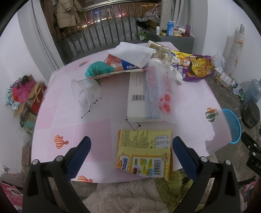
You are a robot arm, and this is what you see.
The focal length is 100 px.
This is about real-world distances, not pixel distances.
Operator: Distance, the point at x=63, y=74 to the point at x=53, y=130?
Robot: 329 millimeters
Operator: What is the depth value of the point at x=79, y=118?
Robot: 236 millimeters
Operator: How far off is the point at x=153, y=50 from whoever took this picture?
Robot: 217 millimeters
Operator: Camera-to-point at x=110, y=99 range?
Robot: 257 millimeters
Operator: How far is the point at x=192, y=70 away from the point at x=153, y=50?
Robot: 154 millimeters
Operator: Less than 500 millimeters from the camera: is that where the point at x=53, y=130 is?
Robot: Yep
